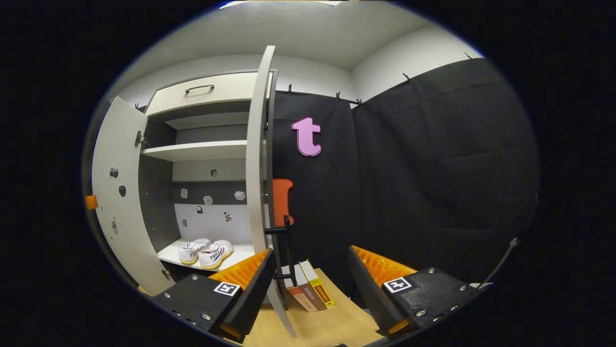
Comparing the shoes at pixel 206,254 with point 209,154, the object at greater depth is point 209,154.
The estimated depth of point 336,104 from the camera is 96cm.
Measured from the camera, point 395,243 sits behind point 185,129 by 15cm.
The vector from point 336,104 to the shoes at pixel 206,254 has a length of 118cm.
